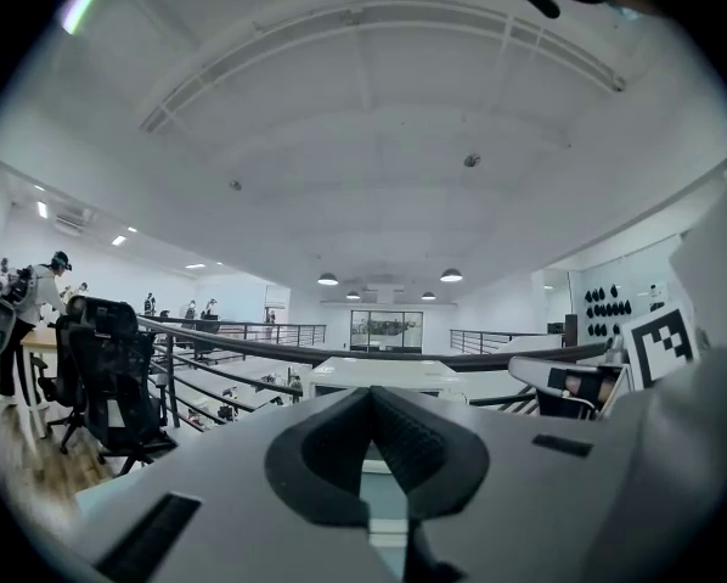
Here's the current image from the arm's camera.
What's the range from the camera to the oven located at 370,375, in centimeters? 44.8 cm
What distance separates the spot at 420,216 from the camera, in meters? 3.561 m
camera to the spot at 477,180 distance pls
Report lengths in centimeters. 251.0 cm
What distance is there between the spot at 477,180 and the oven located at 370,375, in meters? 3.463 m
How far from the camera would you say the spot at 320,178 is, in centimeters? 279.1 cm
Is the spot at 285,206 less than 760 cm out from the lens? yes
